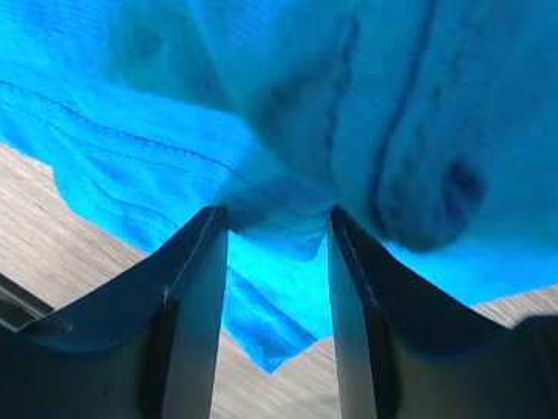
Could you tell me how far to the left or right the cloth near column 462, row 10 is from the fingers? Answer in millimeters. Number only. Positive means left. -29
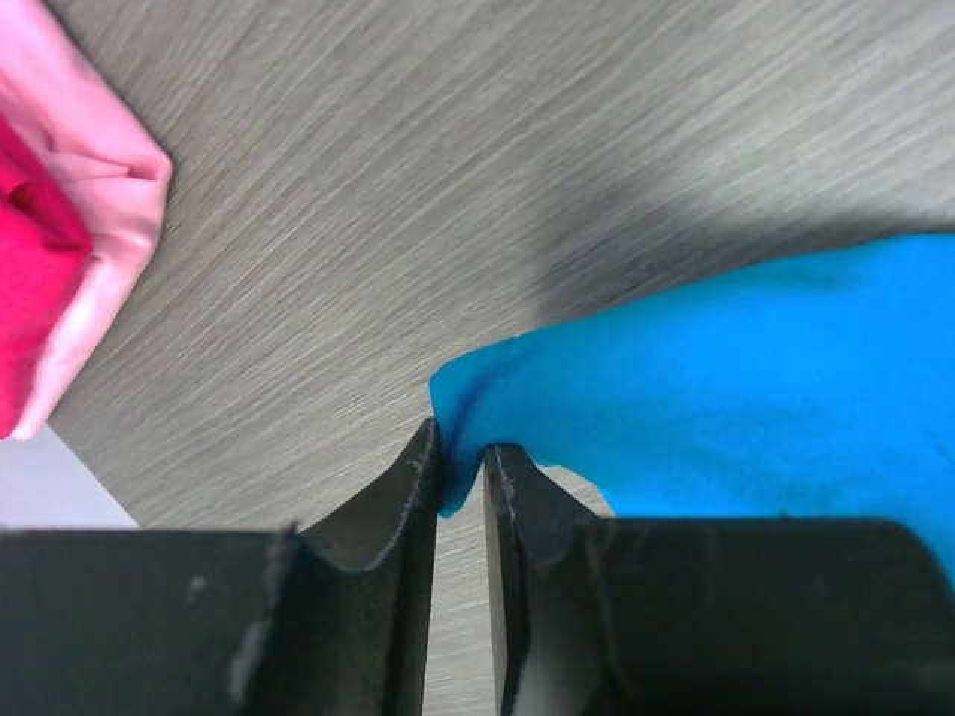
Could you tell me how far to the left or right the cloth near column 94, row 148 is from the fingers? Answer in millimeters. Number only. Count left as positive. +162
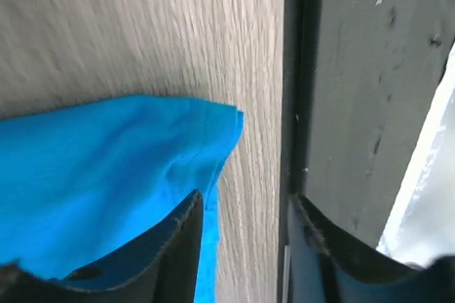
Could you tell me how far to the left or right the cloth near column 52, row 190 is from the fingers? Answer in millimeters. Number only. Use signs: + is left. +85
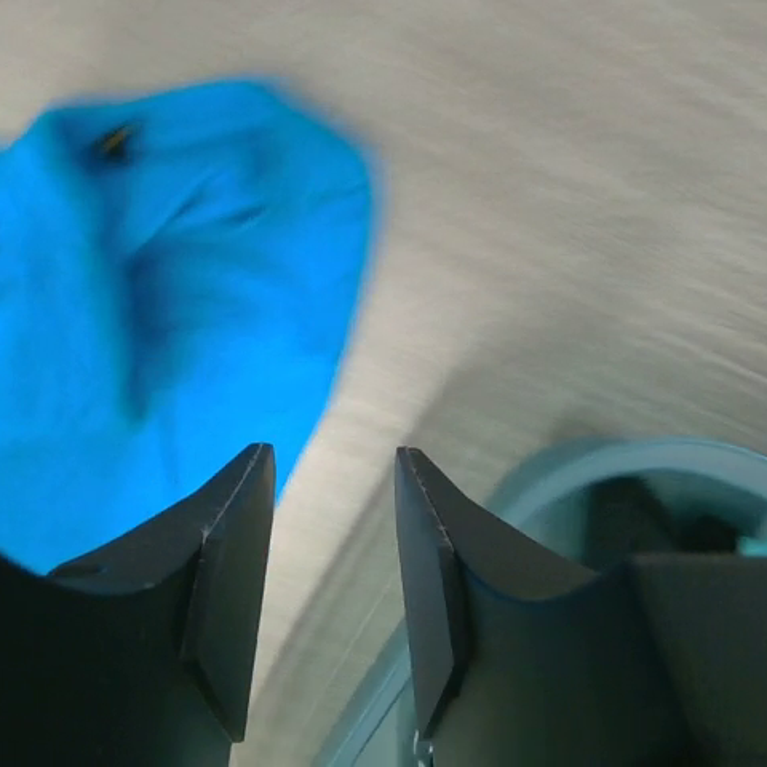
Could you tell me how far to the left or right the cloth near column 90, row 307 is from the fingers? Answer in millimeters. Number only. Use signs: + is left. +106
